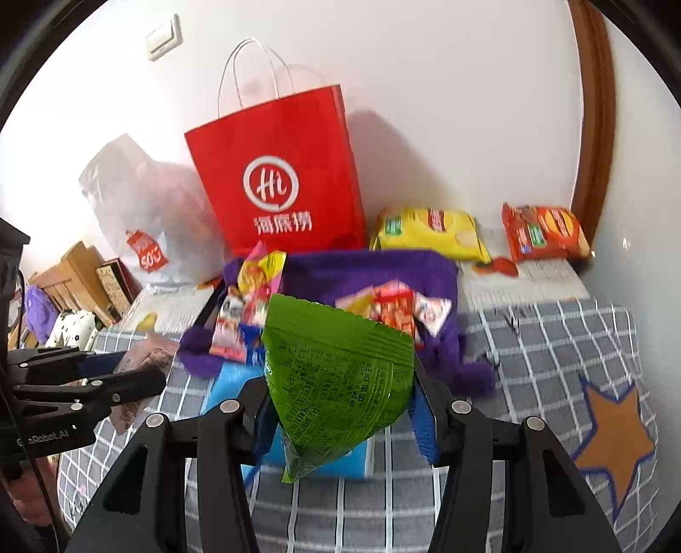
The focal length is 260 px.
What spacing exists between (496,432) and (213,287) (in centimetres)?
47.7

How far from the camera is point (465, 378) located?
0.221 m

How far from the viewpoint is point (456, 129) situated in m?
0.351

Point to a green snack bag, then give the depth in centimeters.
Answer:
[336,383], 8.1 centimeters

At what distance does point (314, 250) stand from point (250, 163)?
166 millimetres

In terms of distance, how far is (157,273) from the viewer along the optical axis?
41.2cm

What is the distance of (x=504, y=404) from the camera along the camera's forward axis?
213mm

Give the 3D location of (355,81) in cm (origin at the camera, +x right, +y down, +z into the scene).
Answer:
(1.5, -32.3, 31.5)

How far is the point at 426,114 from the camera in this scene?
0.341 metres

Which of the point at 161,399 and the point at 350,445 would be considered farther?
the point at 161,399

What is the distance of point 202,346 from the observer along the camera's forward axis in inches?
12.29

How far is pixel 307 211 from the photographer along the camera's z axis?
1.178ft

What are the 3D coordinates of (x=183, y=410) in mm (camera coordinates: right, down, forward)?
(-205, 152, 260)

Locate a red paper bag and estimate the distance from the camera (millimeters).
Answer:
(280, 178), 328 millimeters

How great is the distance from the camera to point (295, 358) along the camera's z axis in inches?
3.03

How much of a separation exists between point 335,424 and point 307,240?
0.336m

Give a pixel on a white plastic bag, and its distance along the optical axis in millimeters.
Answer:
[140, 200], 305 millimeters

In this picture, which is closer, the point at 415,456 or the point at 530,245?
the point at 415,456

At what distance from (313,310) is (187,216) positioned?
0.416 m

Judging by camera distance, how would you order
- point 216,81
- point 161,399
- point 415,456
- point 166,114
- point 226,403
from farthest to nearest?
point 166,114, point 216,81, point 161,399, point 415,456, point 226,403
